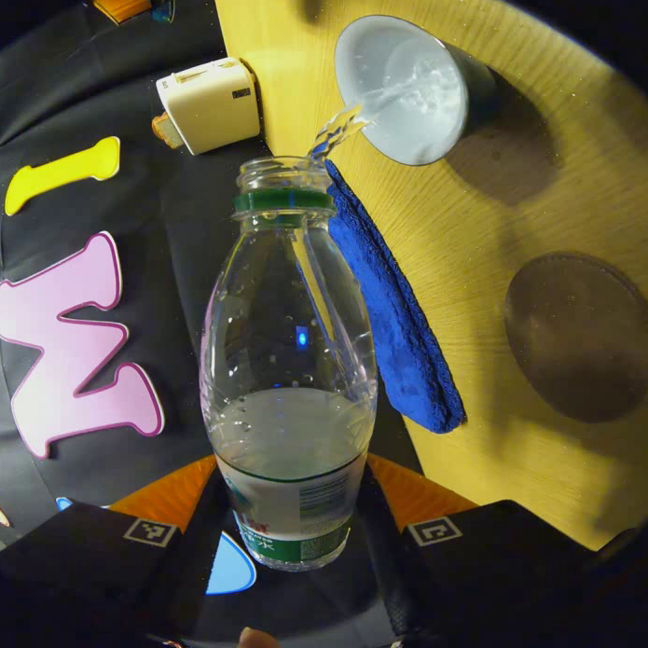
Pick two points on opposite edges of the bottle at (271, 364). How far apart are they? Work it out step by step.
Physical size ≈ 5.5 cm
Opposite edges: (200, 364), (375, 364)
Size in pixels = 375 - 200 = 175 px
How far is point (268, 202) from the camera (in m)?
0.082
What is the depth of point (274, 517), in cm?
9.2
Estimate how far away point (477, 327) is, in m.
0.178
